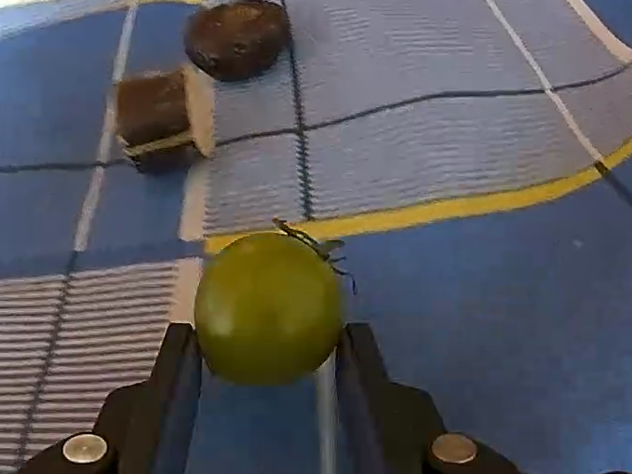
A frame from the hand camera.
Could you tell me the width of the dark round fruit at (240, 38)?
Options: 8.4 centimetres | 4.1 centimetres
4.1 centimetres
Could you tell me the width of the green fruit at (266, 299)?
Options: 3.0 centimetres | 8.1 centimetres | 13.3 centimetres | 4.9 centimetres
3.0 centimetres
Depth of the dark round fruit at (240, 38) from the viewer?
Options: 12.8 centimetres | 21.9 centimetres
21.9 centimetres
Say the depth of the green fruit at (266, 299).
Options: 23.0 centimetres | 48.4 centimetres | 10.9 centimetres | 101.9 centimetres
10.9 centimetres
